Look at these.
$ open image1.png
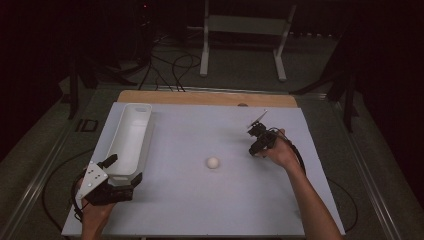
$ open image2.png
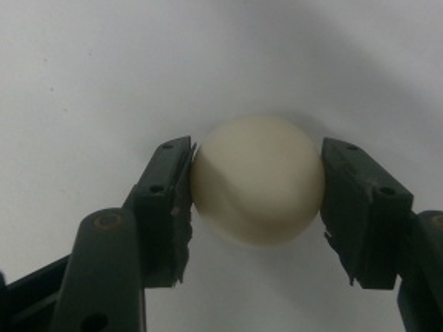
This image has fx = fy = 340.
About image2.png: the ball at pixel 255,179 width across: 3.4 cm
